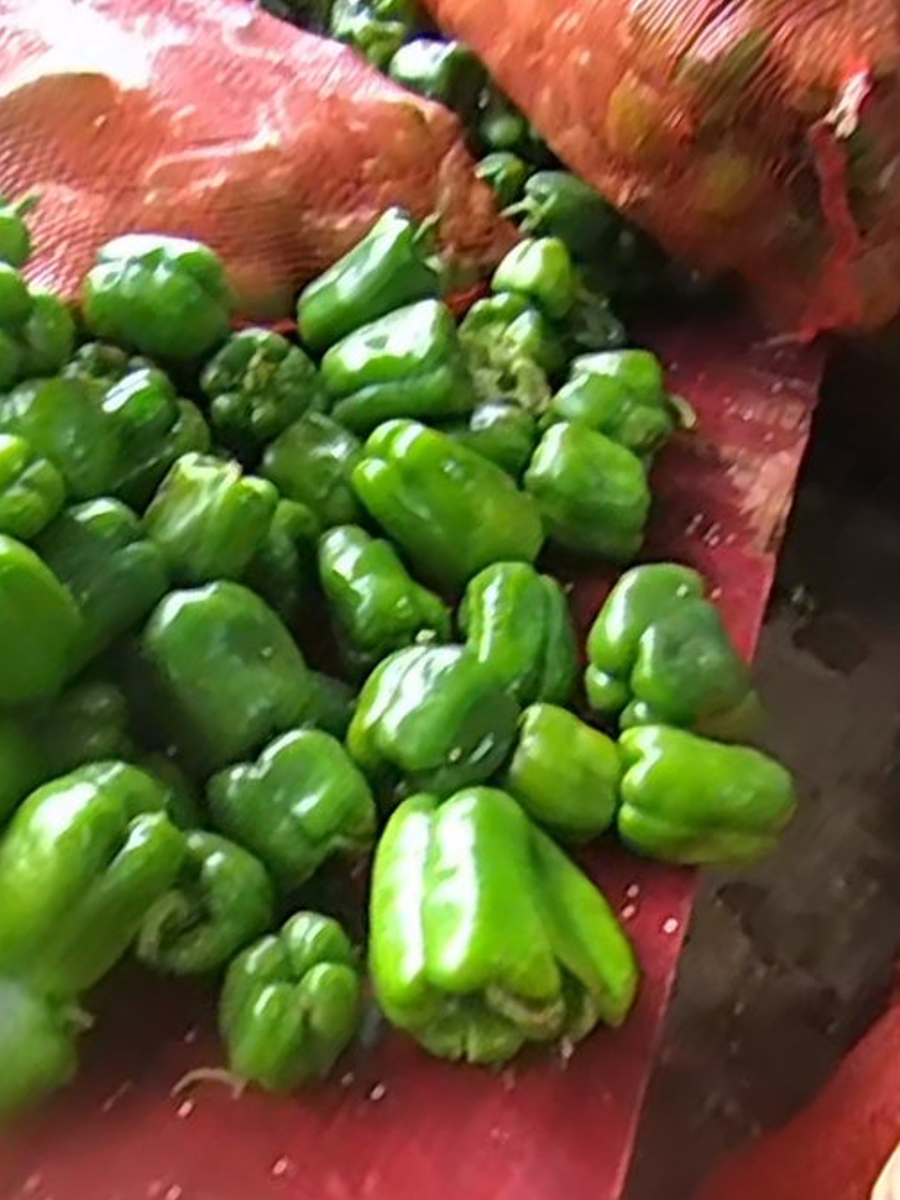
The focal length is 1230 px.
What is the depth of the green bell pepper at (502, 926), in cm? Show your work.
Edges: (496, 788), (496, 1066)
Real size ≈ 13.3 cm
Apparent size = 1066 - 788 = 278 px
Depth = focal length · real size / apparent size = 1230 · 13.3 / 278 = 58.8 cm
